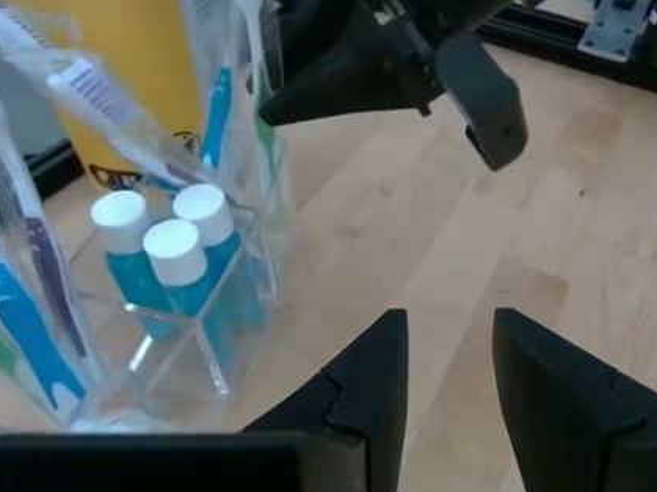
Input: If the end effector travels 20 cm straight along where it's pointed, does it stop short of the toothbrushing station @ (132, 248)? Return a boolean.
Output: False
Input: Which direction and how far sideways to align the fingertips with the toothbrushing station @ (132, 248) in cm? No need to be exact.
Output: Left: 13 cm
